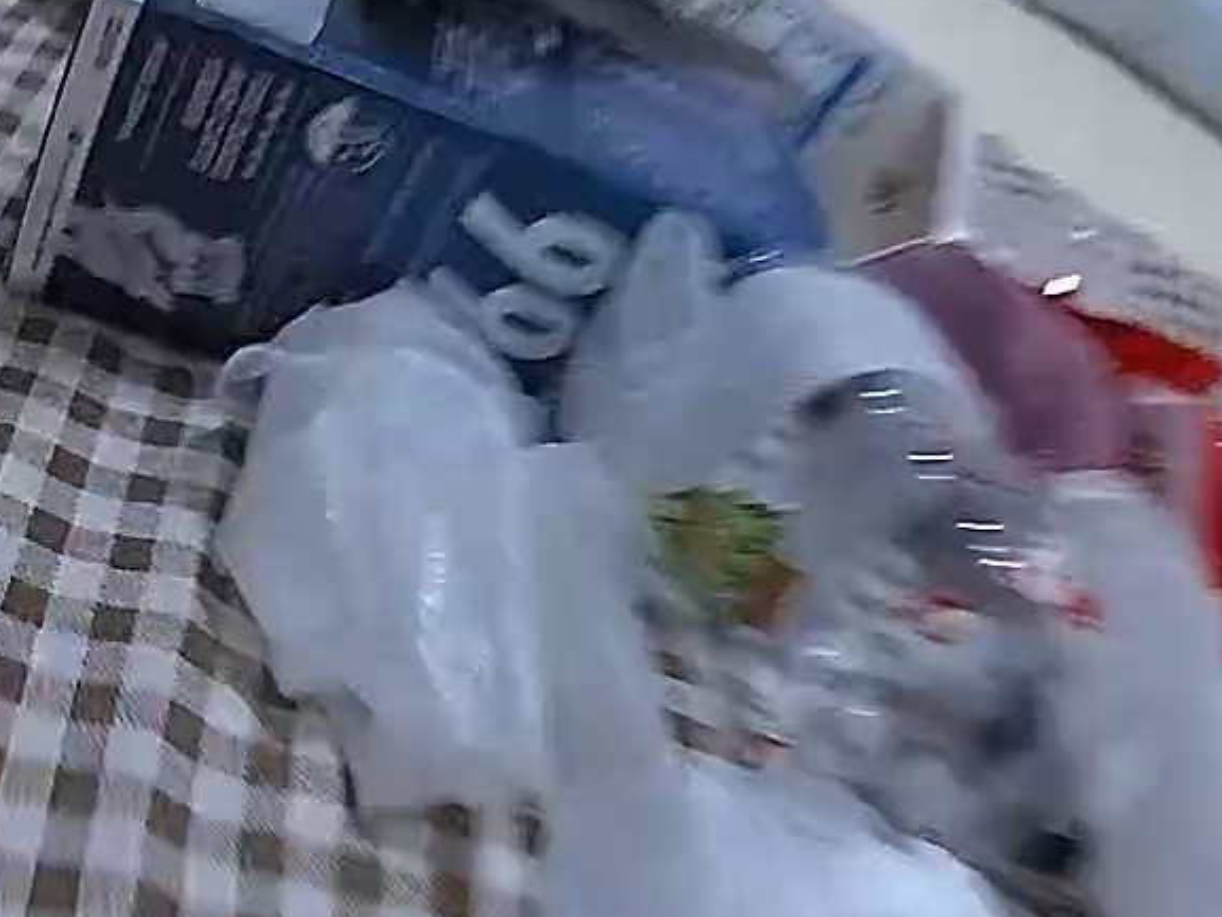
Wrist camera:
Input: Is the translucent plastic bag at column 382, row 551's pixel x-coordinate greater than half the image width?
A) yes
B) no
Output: B
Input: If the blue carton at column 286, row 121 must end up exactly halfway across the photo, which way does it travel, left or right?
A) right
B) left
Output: A
